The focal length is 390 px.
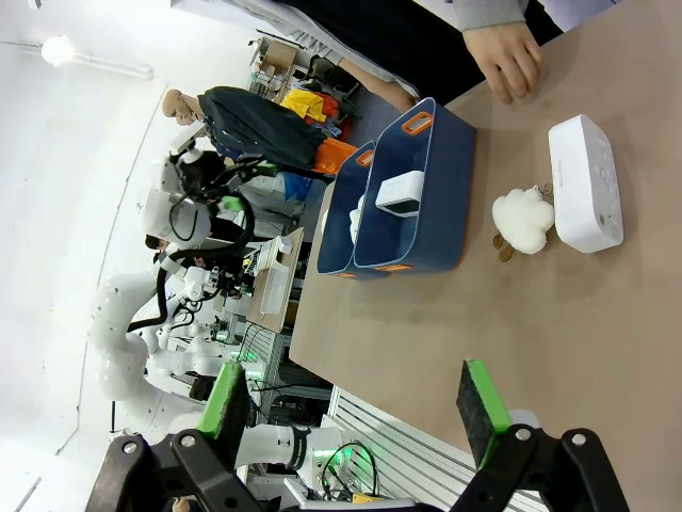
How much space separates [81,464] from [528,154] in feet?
15.340

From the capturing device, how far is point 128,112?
4004 mm

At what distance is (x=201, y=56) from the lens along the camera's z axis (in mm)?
3849

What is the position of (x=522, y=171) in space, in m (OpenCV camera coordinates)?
(0.247, -0.126, 0.479)

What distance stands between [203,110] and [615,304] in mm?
2247

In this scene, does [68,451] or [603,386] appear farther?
[68,451]

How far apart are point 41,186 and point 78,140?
0.712 metres

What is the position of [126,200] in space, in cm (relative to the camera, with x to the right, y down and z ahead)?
(-256.5, -75.6, 408.1)

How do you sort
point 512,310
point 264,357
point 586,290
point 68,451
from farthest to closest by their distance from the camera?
point 68,451 > point 264,357 > point 512,310 > point 586,290

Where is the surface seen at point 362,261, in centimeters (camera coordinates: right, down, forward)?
(3.8, -0.3, 69.7)

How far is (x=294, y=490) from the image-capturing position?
3.748 feet

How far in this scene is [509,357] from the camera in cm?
42.6

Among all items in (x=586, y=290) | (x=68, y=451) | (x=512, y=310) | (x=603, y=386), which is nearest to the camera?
(x=603, y=386)

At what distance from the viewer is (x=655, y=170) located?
0.289 meters

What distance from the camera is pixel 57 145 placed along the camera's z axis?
3585mm

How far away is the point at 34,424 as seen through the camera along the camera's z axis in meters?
3.339

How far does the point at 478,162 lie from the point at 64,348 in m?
4.810

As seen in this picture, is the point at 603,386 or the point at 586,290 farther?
the point at 586,290

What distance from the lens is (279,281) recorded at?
91.75 inches

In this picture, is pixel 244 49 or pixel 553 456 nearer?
pixel 553 456

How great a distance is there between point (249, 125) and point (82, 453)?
157.99 inches

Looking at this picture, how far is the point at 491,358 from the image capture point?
0.452m

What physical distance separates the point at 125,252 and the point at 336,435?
4016 millimetres
